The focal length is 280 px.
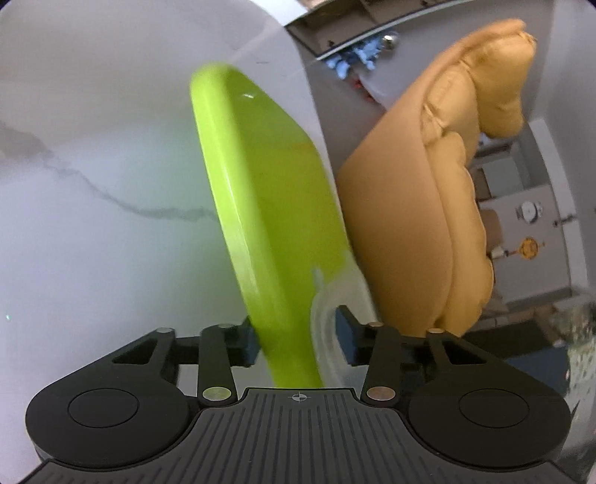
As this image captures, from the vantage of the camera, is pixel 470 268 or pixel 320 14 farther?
pixel 320 14

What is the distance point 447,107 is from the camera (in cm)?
59.4

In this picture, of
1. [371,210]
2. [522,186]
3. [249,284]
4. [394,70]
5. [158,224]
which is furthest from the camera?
[522,186]

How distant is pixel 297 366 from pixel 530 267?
523.8 cm

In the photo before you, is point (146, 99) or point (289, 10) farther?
point (289, 10)

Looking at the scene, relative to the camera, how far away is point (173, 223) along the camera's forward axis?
18.7cm

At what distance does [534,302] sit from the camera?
3.428 metres

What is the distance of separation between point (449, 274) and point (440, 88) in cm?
50.0

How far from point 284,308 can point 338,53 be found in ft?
7.314

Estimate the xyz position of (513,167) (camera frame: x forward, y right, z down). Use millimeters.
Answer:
(4520, 4644, -1708)

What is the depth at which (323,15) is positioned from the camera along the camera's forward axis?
4.803 ft

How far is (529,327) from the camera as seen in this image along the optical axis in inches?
33.80

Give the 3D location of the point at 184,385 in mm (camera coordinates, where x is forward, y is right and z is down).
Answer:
(147, -70, 85)

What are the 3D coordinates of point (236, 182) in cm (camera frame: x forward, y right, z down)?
(11.9, -2.7, -2.8)

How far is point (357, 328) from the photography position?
107mm

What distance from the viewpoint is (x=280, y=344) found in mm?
120

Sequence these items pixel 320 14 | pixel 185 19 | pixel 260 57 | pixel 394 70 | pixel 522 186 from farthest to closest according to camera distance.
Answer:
pixel 522 186, pixel 394 70, pixel 320 14, pixel 260 57, pixel 185 19

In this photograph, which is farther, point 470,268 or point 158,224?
point 470,268

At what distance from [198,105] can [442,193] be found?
0.553 metres

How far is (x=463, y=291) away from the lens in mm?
495

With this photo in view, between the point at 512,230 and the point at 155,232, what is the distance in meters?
5.229

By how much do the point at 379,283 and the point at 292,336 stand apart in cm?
58.2

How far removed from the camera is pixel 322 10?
55.02 inches
